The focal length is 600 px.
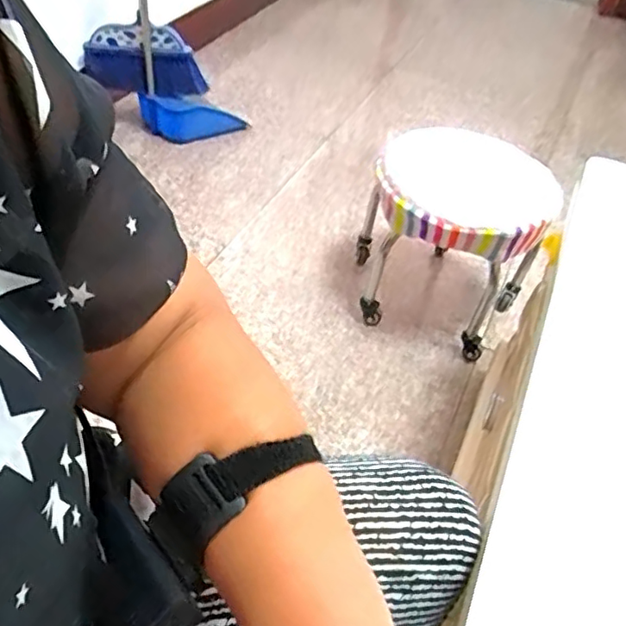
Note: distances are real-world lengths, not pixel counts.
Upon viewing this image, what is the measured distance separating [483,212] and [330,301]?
0.341 metres

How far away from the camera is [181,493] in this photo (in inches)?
10.47

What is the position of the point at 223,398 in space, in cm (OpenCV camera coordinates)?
(-4.3, 4.1, 27.8)

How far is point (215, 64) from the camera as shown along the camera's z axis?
184.7 cm

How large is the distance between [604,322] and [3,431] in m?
0.940

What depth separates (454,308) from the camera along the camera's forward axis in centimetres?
131.6

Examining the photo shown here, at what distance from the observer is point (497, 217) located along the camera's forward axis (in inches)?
41.86

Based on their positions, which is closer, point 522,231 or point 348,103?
point 522,231

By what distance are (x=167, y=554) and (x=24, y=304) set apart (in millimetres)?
135

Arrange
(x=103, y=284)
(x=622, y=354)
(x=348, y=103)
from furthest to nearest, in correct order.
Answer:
(x=348, y=103), (x=622, y=354), (x=103, y=284)

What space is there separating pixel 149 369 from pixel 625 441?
0.863m

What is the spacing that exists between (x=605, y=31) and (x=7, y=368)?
2.752 metres

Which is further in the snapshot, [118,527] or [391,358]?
[391,358]

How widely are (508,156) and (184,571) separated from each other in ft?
3.394

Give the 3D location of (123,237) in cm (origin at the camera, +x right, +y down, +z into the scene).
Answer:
(-8.5, -3.2, 27.1)

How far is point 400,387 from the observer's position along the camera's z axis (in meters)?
1.112

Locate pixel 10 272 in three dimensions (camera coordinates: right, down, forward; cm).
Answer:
(-10.8, -1.4, 21.4)

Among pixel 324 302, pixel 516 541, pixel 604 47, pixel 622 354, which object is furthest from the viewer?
pixel 604 47

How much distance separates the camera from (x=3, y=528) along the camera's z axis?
191 millimetres

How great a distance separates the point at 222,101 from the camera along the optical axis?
1.768 meters

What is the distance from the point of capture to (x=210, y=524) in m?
0.255

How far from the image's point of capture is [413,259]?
1.364 m
